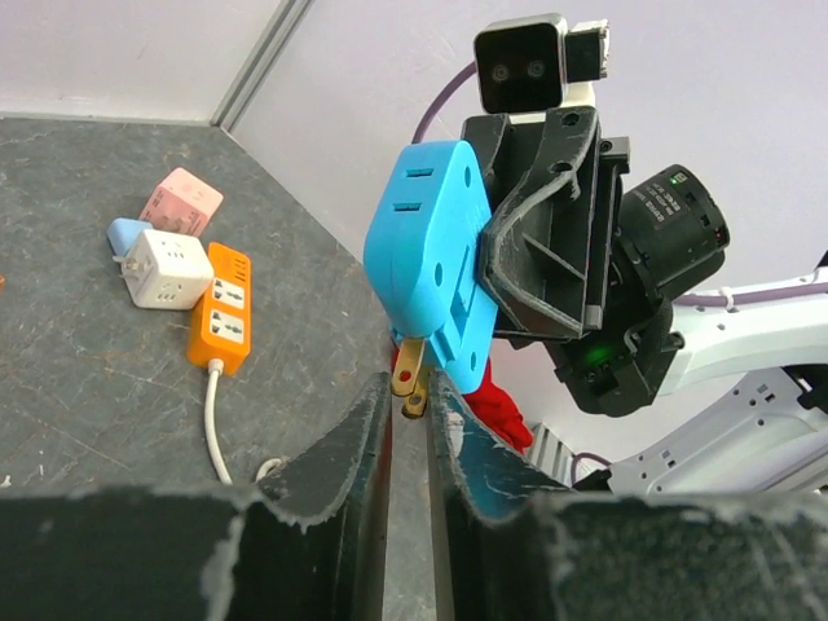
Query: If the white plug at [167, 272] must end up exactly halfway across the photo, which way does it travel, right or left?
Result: right
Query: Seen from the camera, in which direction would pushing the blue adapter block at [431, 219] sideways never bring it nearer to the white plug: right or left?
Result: right
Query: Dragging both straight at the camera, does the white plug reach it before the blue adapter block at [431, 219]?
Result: no
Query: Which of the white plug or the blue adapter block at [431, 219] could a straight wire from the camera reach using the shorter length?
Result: the blue adapter block
